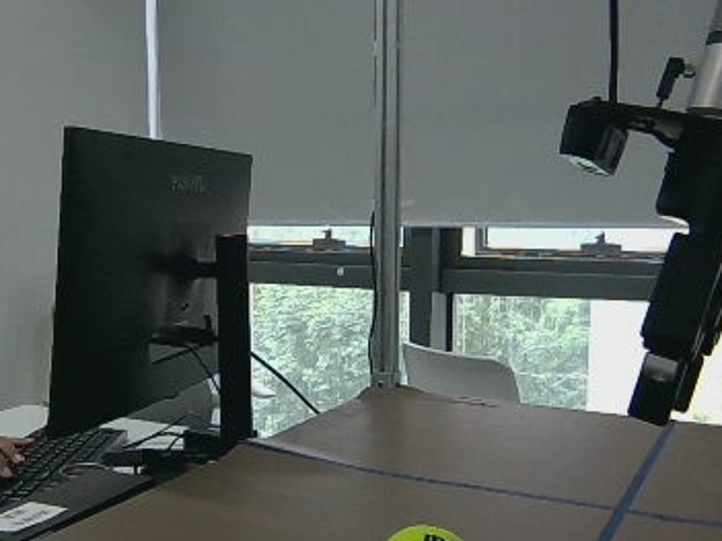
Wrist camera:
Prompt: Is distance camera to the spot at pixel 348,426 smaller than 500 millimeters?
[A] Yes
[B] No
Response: [B] No

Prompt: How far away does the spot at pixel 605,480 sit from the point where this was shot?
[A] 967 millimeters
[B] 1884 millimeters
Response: [A] 967 millimeters

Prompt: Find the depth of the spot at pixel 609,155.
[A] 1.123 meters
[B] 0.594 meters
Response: [B] 0.594 meters

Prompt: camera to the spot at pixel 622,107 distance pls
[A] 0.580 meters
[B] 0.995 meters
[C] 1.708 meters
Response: [A] 0.580 meters

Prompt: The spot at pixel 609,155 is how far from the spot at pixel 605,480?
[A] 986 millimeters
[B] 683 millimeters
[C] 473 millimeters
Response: [C] 473 millimeters

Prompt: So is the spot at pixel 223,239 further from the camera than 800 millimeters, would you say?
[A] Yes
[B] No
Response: [A] Yes

